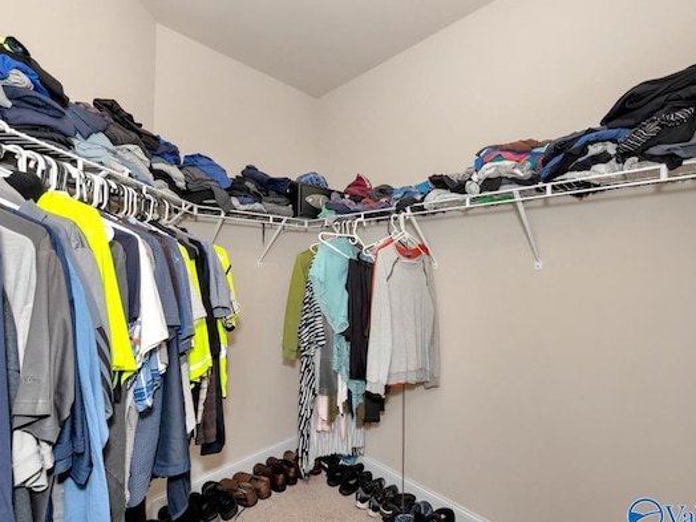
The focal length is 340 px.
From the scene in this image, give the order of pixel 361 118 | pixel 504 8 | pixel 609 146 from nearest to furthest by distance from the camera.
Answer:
pixel 609 146
pixel 504 8
pixel 361 118

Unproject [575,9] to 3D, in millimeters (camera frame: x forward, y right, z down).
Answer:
(1586, 1026, -1132)

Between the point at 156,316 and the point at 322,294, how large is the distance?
102cm

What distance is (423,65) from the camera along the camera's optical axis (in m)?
2.19

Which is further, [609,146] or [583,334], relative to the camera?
[583,334]

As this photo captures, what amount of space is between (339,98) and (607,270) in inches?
85.7

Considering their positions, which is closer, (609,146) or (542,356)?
(609,146)

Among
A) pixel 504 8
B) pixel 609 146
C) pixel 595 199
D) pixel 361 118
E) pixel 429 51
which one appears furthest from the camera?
pixel 361 118

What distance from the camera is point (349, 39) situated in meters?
2.19

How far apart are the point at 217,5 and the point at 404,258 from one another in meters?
1.77

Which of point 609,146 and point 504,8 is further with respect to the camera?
point 504,8

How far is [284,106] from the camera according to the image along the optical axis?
2.73m

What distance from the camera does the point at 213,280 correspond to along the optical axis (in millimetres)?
1389

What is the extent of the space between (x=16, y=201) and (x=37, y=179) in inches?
4.6

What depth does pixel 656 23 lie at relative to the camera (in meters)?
1.38

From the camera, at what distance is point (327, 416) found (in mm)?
1916

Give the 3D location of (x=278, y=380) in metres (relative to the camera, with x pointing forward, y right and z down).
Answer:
(2.55, -0.53, 0.90)

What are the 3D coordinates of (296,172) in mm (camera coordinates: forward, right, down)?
(2817, -424, -729)

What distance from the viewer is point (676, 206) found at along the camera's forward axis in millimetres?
1316

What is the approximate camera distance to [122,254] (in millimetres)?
901

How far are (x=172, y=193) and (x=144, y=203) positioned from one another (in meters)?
0.21

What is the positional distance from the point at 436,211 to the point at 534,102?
687 mm

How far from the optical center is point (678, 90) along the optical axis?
111 centimetres
